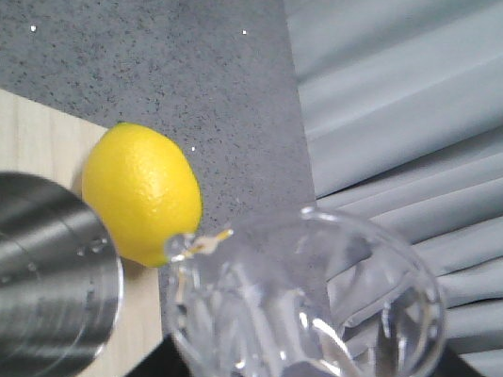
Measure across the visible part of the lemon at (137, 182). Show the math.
Actual size: about 7.2 cm
Opposite edges: (105, 133), (171, 235)
Size in the image = sqrt((171 - 105)^2 + (235 - 133)^2) = 121 px
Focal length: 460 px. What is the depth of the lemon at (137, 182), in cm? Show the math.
Depth = focal length * actual size / size in the image = 460 * 7.2 / 121 = 27.4 cm
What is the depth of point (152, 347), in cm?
30.5
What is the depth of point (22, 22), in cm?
30.7
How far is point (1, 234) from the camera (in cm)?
10.5
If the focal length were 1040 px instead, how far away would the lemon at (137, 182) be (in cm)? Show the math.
Depth = focal length * actual size / size in the image = 1040 * 7.2 / 121 = 61.9 cm
